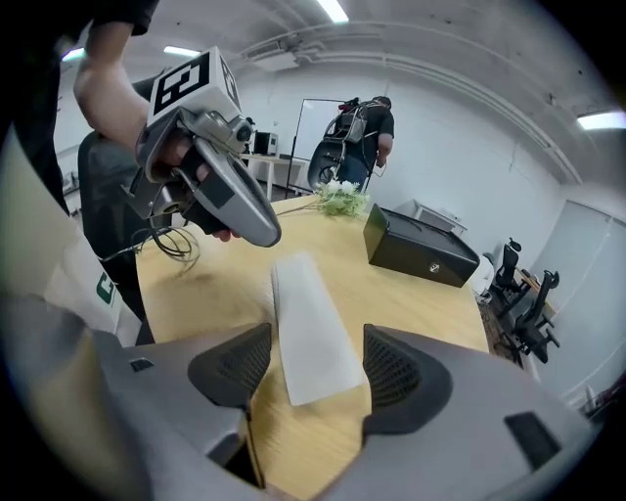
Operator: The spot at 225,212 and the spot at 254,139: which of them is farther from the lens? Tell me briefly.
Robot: Farther: the spot at 254,139
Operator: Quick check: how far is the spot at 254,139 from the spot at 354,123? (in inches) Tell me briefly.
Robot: About 102.9 in.
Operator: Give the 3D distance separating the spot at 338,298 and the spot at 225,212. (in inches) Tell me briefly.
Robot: Just about 6.5 in.
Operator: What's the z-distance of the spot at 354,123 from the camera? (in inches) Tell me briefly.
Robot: Maybe 34.1 in.
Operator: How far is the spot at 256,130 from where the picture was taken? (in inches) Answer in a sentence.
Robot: It's 94.1 in away.
